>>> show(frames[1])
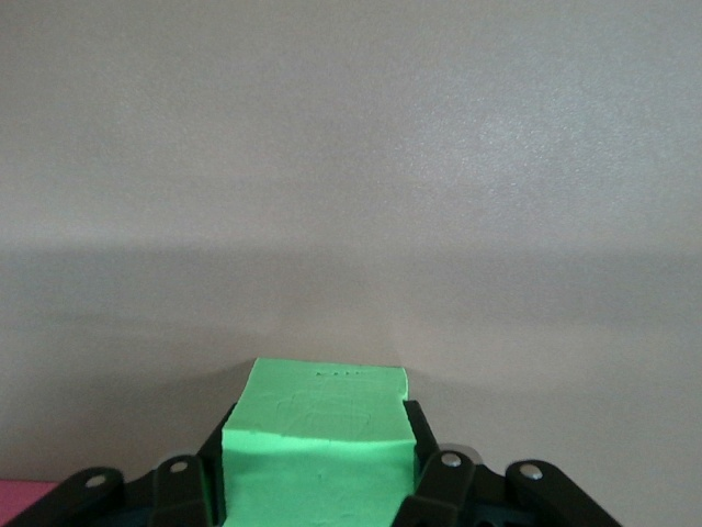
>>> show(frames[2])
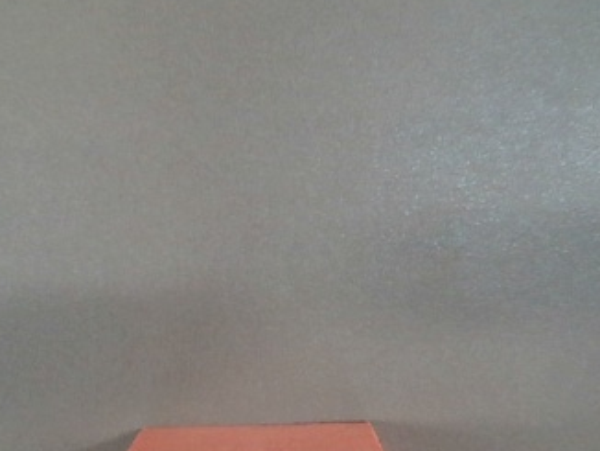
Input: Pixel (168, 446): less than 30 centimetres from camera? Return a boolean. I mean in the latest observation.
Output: true
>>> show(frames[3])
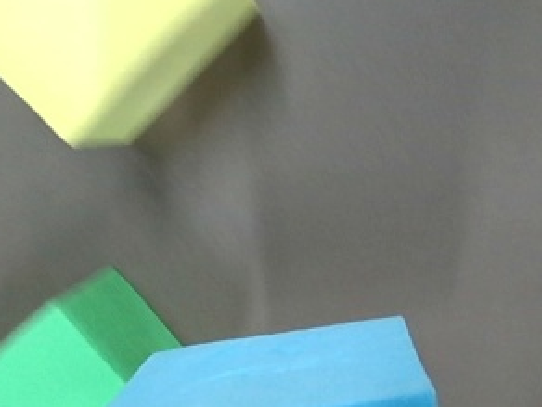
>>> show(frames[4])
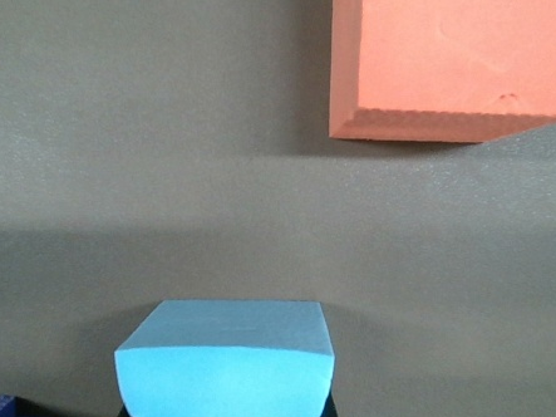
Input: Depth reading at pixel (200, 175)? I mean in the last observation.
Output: 18.5 centimetres
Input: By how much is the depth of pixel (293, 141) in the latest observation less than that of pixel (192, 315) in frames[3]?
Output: 6.3 centimetres
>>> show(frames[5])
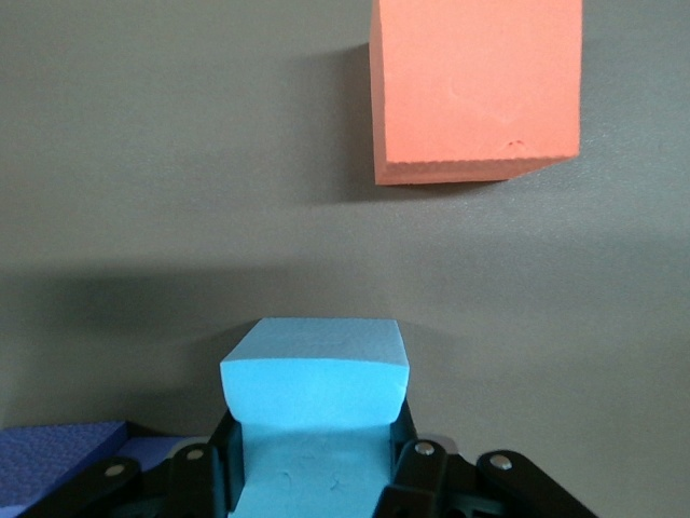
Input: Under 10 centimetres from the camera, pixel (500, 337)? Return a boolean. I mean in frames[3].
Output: false
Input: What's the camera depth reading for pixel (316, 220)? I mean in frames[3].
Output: 24.3 centimetres
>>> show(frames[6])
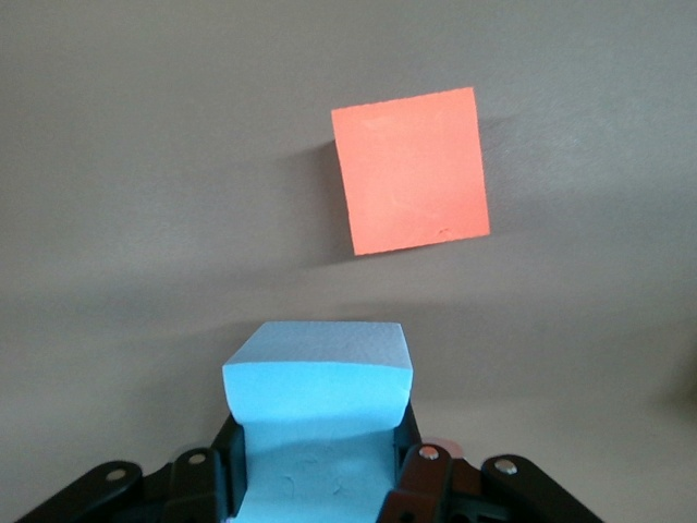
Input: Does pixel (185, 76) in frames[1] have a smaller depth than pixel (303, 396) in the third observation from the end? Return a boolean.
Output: false
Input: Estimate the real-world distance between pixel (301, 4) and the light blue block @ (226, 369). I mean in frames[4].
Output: 13.4 centimetres
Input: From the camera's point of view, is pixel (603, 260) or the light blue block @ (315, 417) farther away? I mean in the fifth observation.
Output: pixel (603, 260)
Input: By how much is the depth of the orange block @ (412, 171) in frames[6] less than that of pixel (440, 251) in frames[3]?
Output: 6.5 centimetres
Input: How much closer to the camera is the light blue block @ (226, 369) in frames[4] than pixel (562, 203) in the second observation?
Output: 7.0 centimetres
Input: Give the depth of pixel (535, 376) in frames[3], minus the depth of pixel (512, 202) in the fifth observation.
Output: 6.0 centimetres
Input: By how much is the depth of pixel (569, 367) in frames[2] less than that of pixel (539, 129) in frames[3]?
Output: 3.8 centimetres
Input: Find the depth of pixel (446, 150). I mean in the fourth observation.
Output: 18.7 centimetres
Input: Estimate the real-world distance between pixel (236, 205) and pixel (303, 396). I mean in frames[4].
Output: 7.9 centimetres
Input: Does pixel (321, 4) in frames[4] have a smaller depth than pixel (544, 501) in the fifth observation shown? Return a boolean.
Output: false
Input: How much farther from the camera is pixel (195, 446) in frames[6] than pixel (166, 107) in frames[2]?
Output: 6.0 centimetres
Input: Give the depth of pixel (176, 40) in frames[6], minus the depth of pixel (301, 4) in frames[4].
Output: 4.6 centimetres
